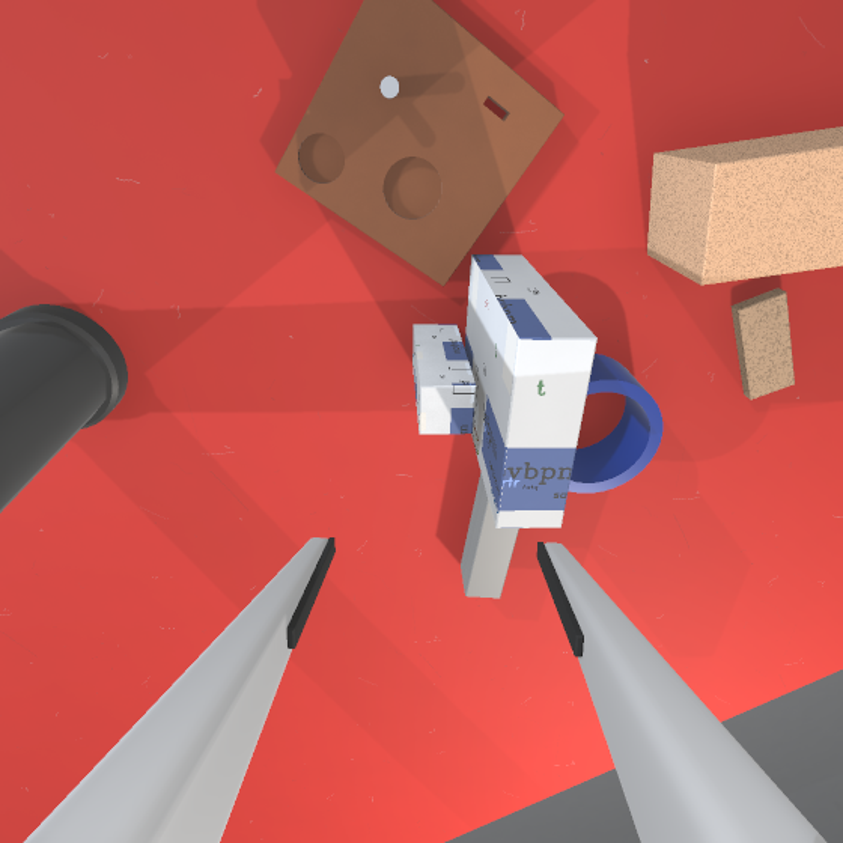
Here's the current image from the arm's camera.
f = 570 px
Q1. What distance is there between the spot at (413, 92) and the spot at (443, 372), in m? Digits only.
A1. 0.16

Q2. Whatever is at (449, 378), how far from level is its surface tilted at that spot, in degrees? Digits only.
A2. 89

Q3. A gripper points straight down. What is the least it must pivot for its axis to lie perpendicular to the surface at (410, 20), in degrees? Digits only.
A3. 0

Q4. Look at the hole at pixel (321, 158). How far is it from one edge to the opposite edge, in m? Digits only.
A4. 0.03

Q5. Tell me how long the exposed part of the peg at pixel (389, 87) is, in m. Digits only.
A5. 0.02

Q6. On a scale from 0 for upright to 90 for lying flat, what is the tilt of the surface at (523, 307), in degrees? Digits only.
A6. 0

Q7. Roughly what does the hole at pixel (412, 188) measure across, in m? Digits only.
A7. 0.04

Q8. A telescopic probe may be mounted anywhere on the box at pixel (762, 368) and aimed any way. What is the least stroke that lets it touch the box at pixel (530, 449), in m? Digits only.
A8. 0.16

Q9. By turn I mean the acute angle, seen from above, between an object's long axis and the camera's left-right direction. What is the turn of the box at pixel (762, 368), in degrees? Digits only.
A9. 68

